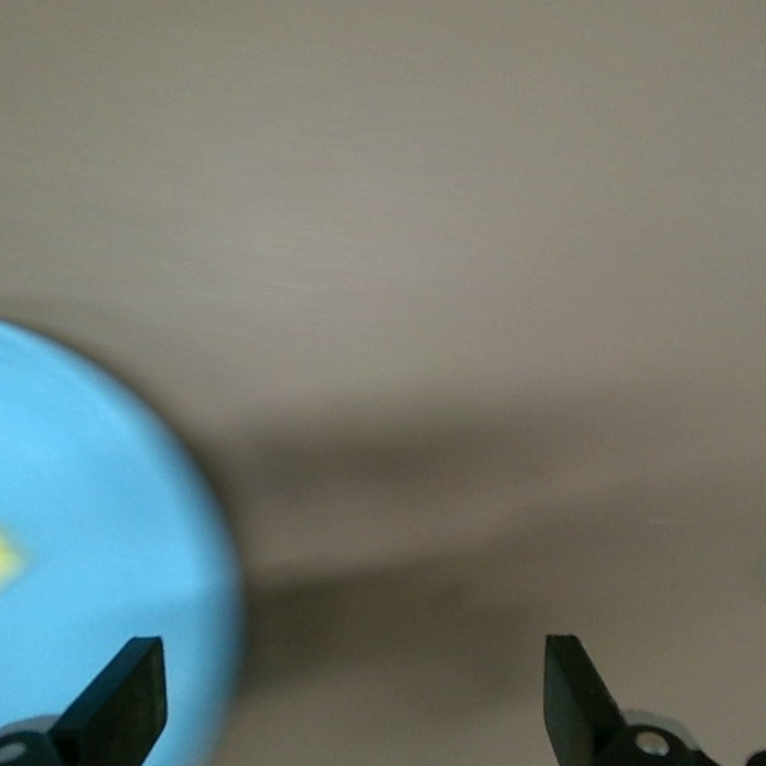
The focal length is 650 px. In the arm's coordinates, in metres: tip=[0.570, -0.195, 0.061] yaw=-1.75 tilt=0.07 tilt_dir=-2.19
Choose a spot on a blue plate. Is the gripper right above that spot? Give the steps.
Blue plate: at (44, 527)
Going straight down, the gripper lands at: (356, 554)
Offset right in the image: about -0.106 m
Offset up in the image: about 0.016 m
Image right, in the arm's axes = (cos(yaw), sin(yaw)) = (cos(-1.75), sin(-1.75)) = (-0.178, -0.984)
Image up, in the arm's axes = (-sin(yaw), cos(yaw)) = (0.984, -0.178)
Move = offset right * image right + offset up * image up = -0.106 * (-0.178, -0.984) + 0.016 * (0.984, -0.178) = (0.035, 0.101) m
Target = tip + move = (0.570, -0.195) + (0.035, 0.101) = (0.605, -0.094) m
Length of the move = sqrt(0.035^2 + 0.101^2) = 0.107 m
Lined up (within 0.02 m)? 0.107 >= 0.02, so no
